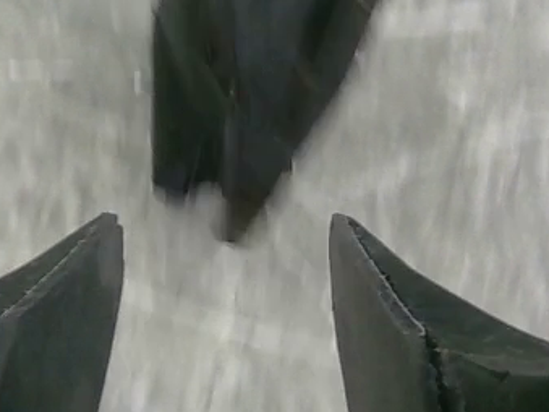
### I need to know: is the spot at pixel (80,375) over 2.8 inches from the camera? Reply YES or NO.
YES

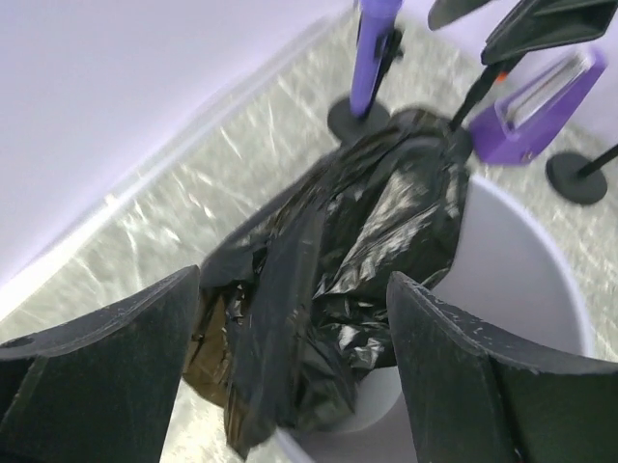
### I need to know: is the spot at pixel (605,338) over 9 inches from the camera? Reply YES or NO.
YES

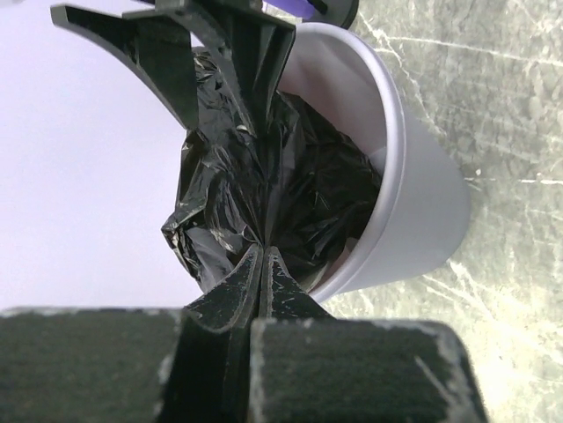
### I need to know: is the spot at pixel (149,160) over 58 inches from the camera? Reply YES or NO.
NO

